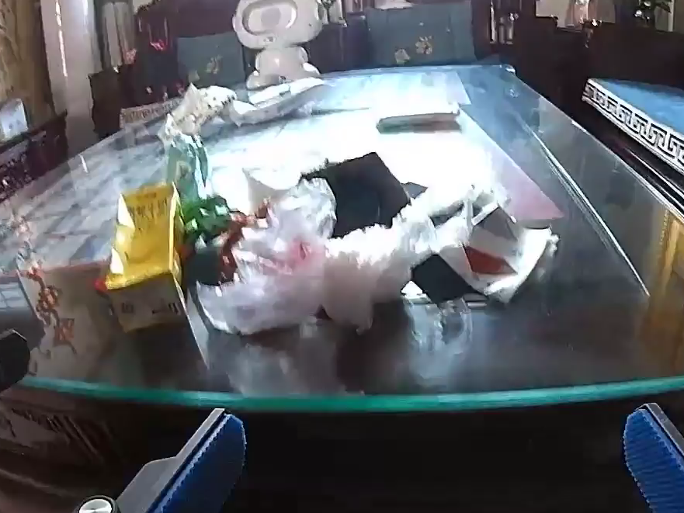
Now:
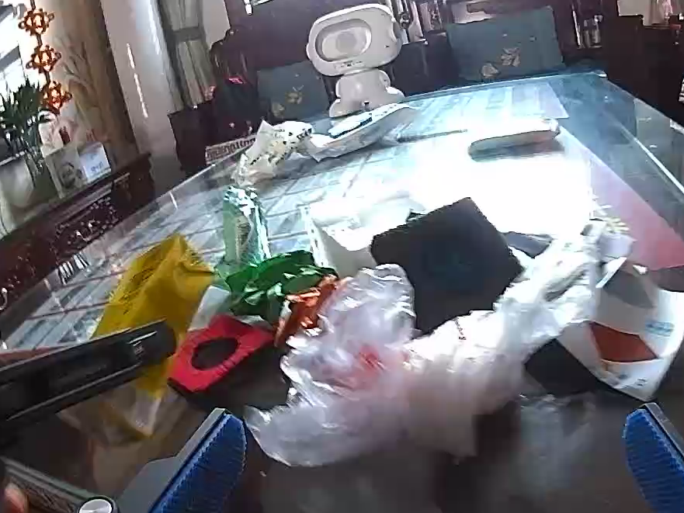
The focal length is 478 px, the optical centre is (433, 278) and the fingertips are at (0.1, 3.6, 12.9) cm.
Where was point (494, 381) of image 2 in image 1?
[389, 270]
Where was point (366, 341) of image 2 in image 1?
[299, 233]
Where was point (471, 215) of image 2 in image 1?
[376, 165]
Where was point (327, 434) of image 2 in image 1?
[263, 302]
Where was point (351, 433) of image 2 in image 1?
[280, 305]
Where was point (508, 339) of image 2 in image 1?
[401, 246]
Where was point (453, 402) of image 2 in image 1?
[359, 282]
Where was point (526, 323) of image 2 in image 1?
[415, 235]
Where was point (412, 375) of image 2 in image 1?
[330, 260]
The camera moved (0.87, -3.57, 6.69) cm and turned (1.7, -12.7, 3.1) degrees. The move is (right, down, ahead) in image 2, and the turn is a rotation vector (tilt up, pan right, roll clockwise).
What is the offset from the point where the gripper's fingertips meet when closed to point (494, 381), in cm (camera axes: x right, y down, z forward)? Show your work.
In image 1: (389, 270)
Lens distortion: small
Without the rotation = (389, 270) rotated by (-1.7, 12.7, -3.1) degrees = (495, 284)
Disparity in y = 284 - 381 = -97 px
Pixels from centre = 284 - 278 = 6 px
Depth = (focal length * move down - pixels from centre * move ahead) / disparity = (478 * (-3.57) - 6 * 6.69) / (-97) = (-1706.46 - 40.14) / (-97) = -1746.6 / (-97) = 18.0 cm
Right of the camera = (x - centre x) * depth / focal length = (494 - 433) * 18.0 / 478 = 2.3 cm
Down from the camera = (y - centre y) * depth / focal length = (381 - 278) * 18.0 / 478 = 3.9 cm
From the fingertips = (right, down, depth) - fingertips = (2.3, 3.9, 18.0) - (0.1, 3.6, 12.9) = (2.2, 0.3, 5.1) cm
Would the fingertips close on that exact spot? no
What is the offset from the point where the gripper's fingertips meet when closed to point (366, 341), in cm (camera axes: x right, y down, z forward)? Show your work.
In image 1: (299, 233)
Lens distortion: small
Without the rotation = (299, 233) rotated by (-1.7, 12.7, -3.1) degrees = (407, 253)
Disparity in y = 253 - 341 = -88 px
Pixels from centre = 253 - 278 = -25 px
Depth = (focal length * move down - pixels from centre * move ahead) / disparity = (478 * (-3.57) - (-25) * 6.69) / (-88) = (-1706.46 - (-167.25)) / (-88) = -1539.21 / (-88) = 17.5 cm
Right of the camera = (x - centre x) * depth / focal length = (366 - 433) * 17.5 / 478 = -2.5 cm
Down from the camera = (y - centre y) * depth / focal length = (341 - 278) * 17.5 / 478 = 2.3 cm
From the fingertips = (right, down, depth) - fingertips = (-2.5, 2.3, 17.5) - (0.1, 3.6, 12.9) = (-2.6, -1.3, 4.6) cm
Would the fingertips close on that exact spot? no
